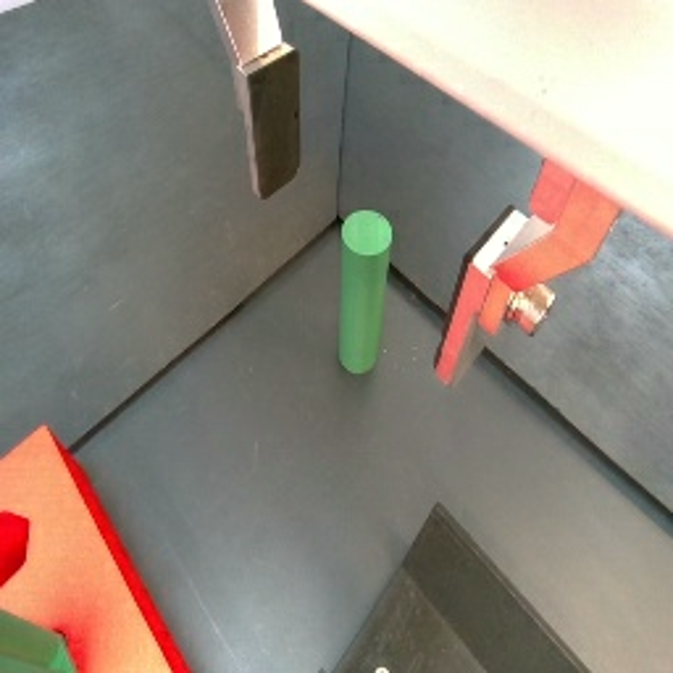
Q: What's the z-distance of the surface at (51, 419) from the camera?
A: roughly 0.289 metres
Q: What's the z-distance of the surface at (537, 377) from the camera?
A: roughly 0.314 metres
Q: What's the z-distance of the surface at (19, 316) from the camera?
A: roughly 0.278 metres
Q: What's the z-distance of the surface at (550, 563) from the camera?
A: roughly 0.269 metres
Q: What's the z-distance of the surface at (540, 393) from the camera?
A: roughly 0.313 metres
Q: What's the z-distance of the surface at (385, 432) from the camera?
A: roughly 0.312 metres
